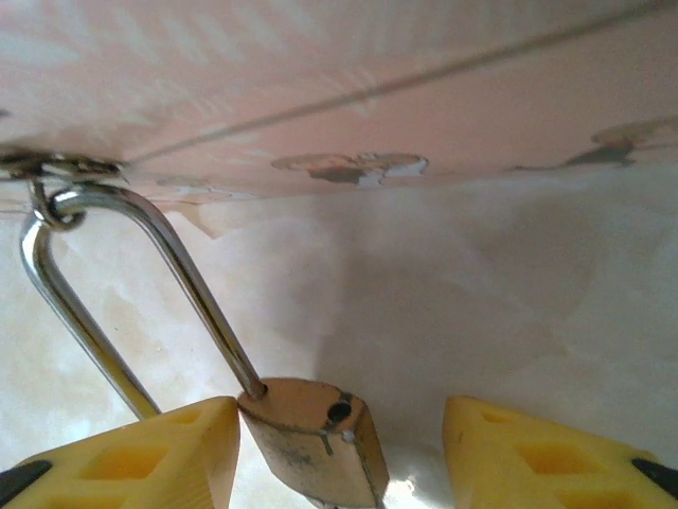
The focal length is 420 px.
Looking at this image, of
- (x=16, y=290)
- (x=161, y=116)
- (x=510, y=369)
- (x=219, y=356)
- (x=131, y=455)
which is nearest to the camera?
(x=161, y=116)

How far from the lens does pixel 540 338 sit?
8.9 centimetres

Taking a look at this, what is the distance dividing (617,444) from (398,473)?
0.050m

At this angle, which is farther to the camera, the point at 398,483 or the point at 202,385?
the point at 202,385

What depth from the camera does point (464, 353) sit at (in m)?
0.095

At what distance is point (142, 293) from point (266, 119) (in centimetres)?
10.5

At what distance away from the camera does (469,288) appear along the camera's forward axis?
9.5 centimetres

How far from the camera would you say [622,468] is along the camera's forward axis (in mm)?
62

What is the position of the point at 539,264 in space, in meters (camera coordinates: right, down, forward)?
(0.043, 0.001, 0.090)

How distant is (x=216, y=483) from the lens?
77 millimetres

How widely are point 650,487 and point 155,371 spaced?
0.125 meters

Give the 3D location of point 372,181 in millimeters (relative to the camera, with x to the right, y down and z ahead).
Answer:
(7, -17, 92)

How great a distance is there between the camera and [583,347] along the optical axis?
86 millimetres

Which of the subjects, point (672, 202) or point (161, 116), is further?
point (672, 202)

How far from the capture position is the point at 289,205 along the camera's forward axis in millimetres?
112

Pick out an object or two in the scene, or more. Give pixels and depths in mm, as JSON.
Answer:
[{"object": "hasp", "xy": [53, 165], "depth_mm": 59}]

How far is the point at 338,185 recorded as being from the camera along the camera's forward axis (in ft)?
0.307

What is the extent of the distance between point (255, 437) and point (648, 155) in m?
0.097
